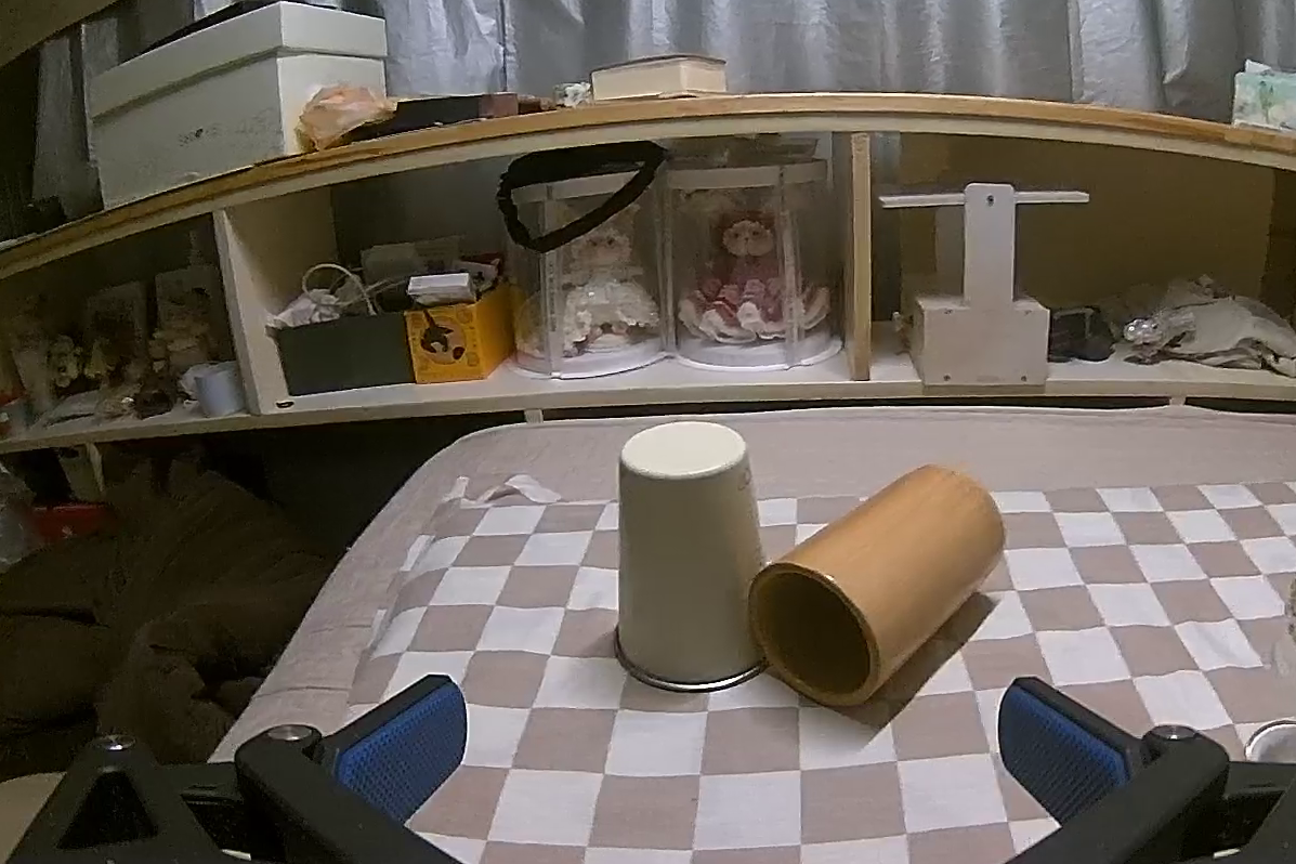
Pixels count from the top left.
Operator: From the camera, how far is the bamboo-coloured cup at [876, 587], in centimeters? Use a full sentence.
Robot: In this image, the depth of the bamboo-coloured cup at [876, 587] is roughly 33.4 centimeters.
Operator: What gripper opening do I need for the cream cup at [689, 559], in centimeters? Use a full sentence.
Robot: The physical width of the cream cup at [689, 559] comes out to 6.6 centimeters.
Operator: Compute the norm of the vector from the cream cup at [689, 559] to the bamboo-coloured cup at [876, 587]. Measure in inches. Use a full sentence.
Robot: The distance from the cream cup at [689, 559] to the bamboo-coloured cup at [876, 587] is 3.2 inches.
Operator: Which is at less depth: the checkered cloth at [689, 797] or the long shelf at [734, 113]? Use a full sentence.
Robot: Of the checkered cloth at [689, 797] and the long shelf at [734, 113], the lower depth value goes to the checkered cloth.
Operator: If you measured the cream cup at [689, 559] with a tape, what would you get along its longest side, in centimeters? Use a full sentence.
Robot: The actual length of the cream cup at [689, 559] is close to 12.6 centimeters.
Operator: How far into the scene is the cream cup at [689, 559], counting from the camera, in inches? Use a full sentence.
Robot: The range from the camera to the cream cup at [689, 559] is 13.9 inches.
